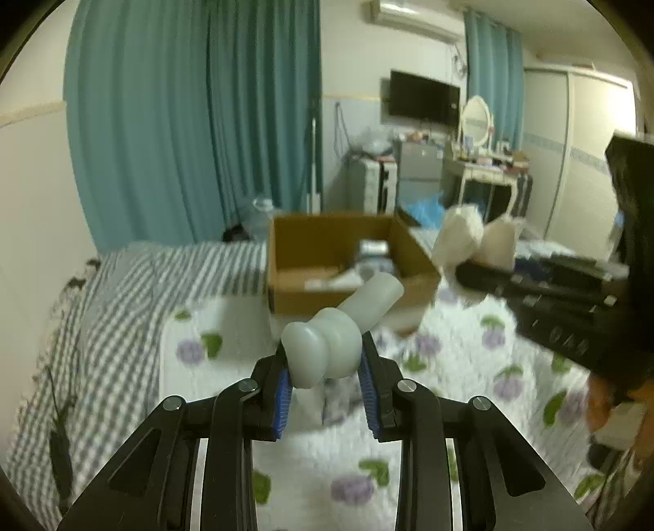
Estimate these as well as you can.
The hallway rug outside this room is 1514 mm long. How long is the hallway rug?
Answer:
1514 mm.
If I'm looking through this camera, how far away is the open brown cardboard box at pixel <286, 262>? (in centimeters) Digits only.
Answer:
45
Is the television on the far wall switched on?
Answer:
No, its screen is dark.
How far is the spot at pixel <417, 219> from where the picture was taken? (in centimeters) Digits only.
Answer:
159
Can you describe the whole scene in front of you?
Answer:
I'm looking across a bed with checked and floral bedding in a bedroom, with a smooth white rounded object near my gripper's jaws. Further back are long curtains, a wall-mounted screen, a white dressing table with an oval mirror and a wardrobe. Another dark gripper-like device reaches in from the right, with part of a hand near it.
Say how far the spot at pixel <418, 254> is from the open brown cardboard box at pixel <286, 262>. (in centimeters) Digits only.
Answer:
23
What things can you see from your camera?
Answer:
I can see my black gripper jaws, a white rounded object, an open cardboard box, a bed with patterned bedding, curtains, a wall-mounted screen, an air conditioner, a dressing table with a mirror, and a wardrobe.
